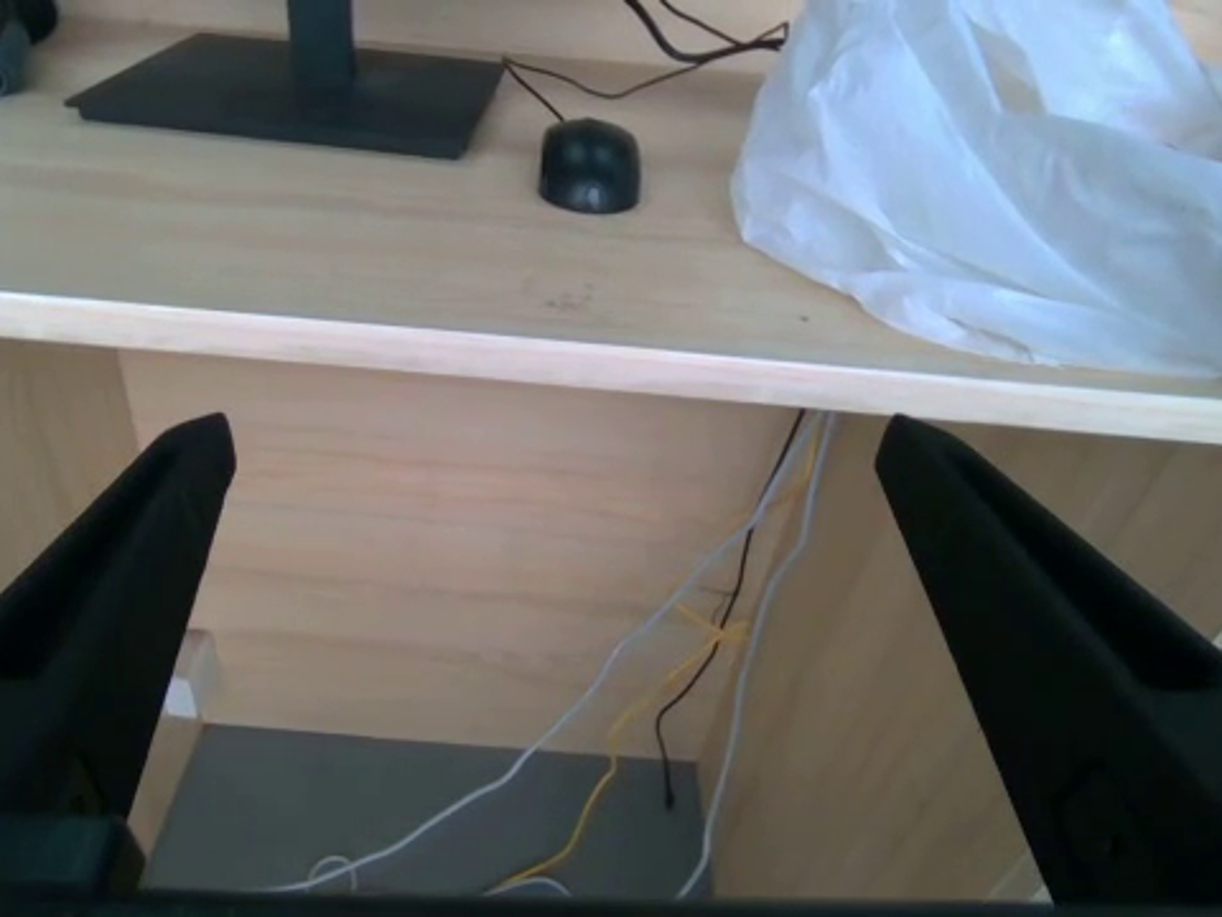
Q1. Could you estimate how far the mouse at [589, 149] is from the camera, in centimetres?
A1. 39.6 cm

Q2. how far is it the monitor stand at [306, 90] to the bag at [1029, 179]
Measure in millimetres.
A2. 380 mm

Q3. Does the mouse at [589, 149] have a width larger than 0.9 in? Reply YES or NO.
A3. YES

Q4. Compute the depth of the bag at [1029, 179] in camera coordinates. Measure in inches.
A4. 11.0 in

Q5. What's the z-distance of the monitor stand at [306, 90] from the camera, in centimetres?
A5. 48.7 cm

